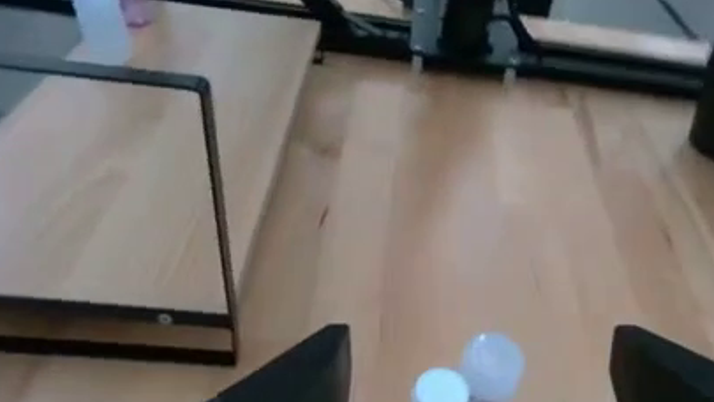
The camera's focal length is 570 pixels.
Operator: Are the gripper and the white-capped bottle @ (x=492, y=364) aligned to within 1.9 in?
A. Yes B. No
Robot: B.
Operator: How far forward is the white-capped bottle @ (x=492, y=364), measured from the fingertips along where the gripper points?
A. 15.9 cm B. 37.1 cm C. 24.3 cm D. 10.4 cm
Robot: A.
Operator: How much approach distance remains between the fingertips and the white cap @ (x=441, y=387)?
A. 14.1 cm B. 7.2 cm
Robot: A.
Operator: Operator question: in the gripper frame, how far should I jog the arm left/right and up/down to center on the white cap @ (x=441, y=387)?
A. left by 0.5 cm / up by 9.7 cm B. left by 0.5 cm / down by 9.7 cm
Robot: B.
